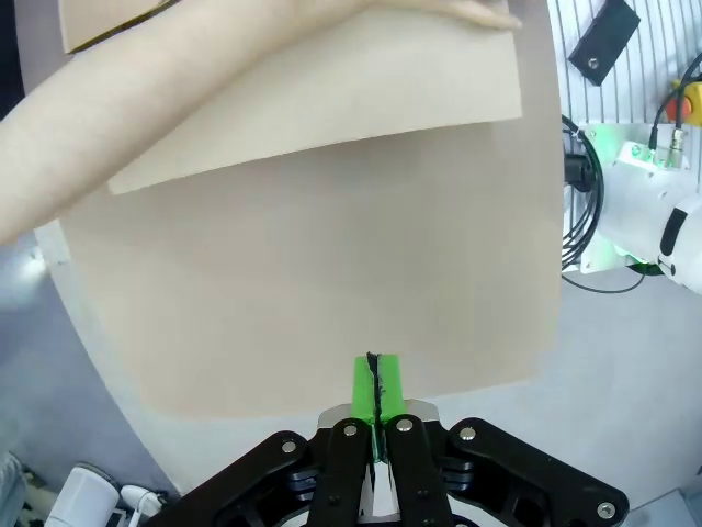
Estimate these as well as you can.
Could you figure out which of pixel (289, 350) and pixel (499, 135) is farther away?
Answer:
Pixel (289, 350).
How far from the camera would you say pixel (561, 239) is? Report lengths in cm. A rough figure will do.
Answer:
41 centimetres.
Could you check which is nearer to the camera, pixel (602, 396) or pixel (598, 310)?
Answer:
Pixel (598, 310).
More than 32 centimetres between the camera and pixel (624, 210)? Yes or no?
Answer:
Yes.
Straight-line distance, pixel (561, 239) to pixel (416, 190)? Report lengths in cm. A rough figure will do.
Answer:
18 centimetres.
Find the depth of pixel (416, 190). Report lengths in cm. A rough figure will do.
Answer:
39 centimetres.
